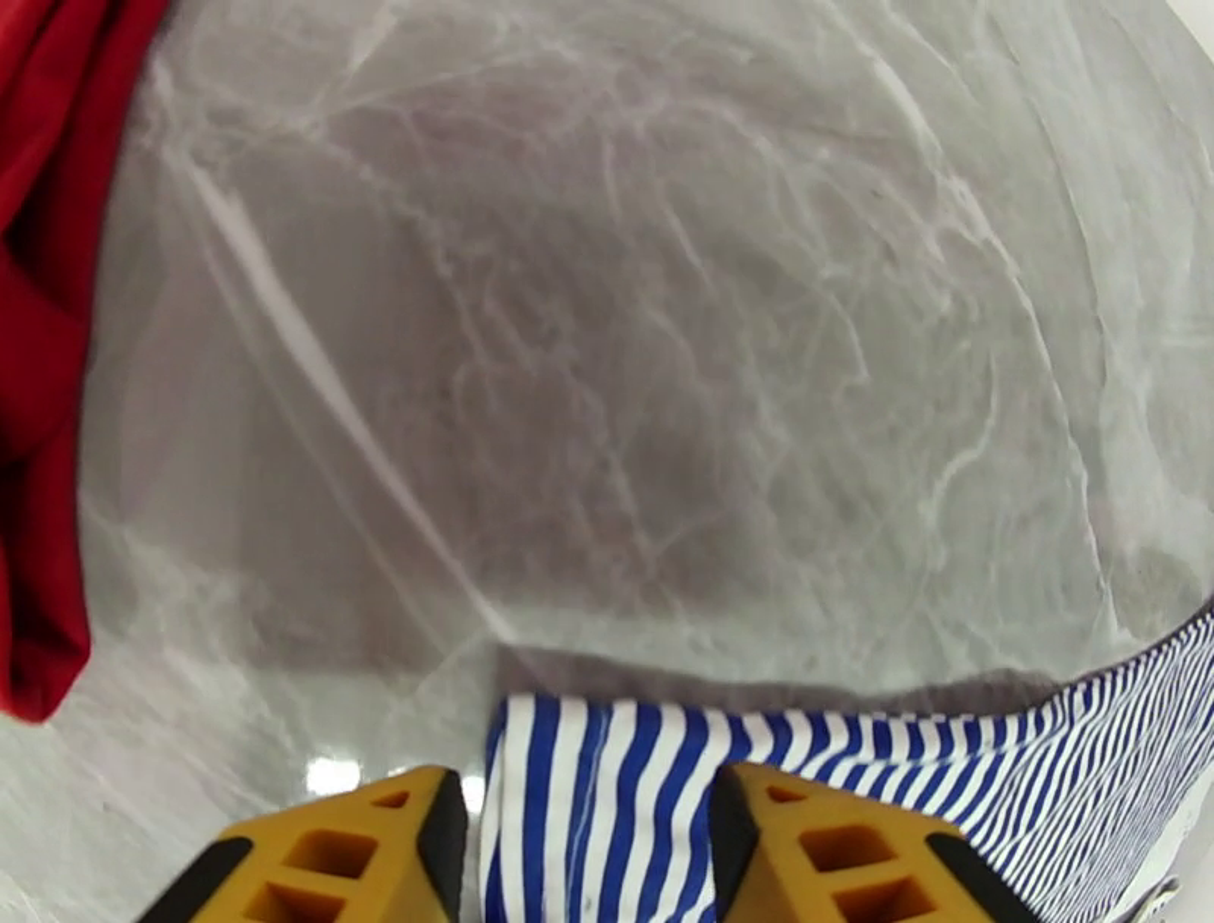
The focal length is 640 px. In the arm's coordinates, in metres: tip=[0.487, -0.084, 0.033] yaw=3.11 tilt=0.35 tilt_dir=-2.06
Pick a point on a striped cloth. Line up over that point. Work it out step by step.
Striped cloth: pixel (1064, 790)
Spot straight below the gripper: (583, 716)
Offset right in the picture ~ 0.178 m
Offset up in the picture ~ -0.075 m
Picture right, in the arm's axes = (cos(yaw), sin(yaw)) = (cos(3.11), sin(3.11)) = (-1.000, 0.032)
Picture up, in the arm's axes = (-sin(yaw), cos(yaw)) = (-0.032, -1.000)
Move = offset right * picture right + offset up * picture up = 0.178 * (-1.000, 0.032) + (-0.075) * (-0.032, -1.000) = (-0.176, 0.081) m
Goal = tip + move = (0.487, -0.084) + (-0.176, 0.081) = (0.311, -0.003) m
Distance to move = sqrt((-0.176)**2 + 0.081**2) = 0.194 m
Lined up before the move (within 0.02 m)? 0.194 >= 0.02, so no
